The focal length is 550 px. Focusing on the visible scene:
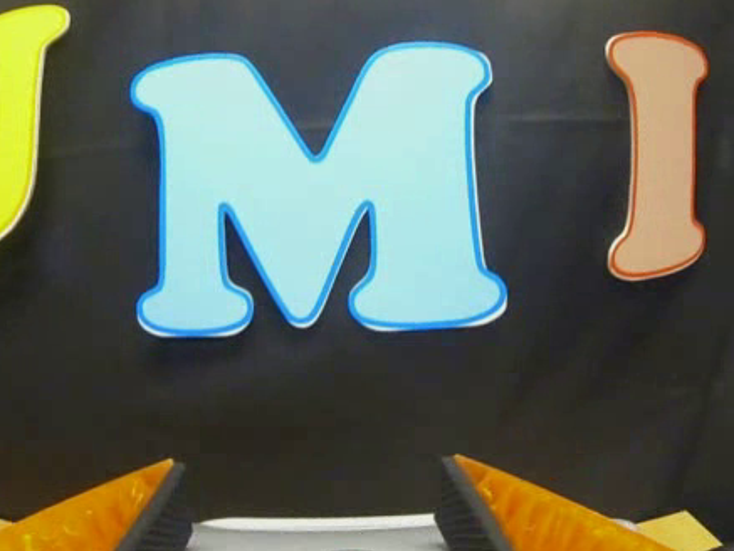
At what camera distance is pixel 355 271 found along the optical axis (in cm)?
47.2

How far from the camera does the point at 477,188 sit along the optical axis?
474 mm

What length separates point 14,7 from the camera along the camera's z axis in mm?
418

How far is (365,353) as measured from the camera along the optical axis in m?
0.499

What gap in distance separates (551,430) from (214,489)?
38.3cm

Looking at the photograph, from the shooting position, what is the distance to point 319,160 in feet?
1.481

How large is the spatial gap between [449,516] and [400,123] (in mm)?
386

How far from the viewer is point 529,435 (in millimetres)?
557

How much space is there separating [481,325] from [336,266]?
0.491ft

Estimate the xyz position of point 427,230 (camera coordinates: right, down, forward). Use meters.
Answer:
(0.054, -0.044, 0.468)

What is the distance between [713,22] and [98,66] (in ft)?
2.268

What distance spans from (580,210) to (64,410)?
593 mm

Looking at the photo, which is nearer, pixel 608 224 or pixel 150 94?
pixel 150 94

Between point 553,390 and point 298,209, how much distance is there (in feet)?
1.143

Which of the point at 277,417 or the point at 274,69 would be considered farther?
the point at 277,417

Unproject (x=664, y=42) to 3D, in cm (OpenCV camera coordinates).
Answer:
(33.3, -27.7, 46.5)

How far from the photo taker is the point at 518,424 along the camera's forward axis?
1.807ft

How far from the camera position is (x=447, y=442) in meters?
0.542

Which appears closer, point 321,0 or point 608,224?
point 321,0

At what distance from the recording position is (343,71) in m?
0.449

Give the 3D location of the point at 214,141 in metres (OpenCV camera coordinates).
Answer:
(-0.135, -0.134, 0.446)
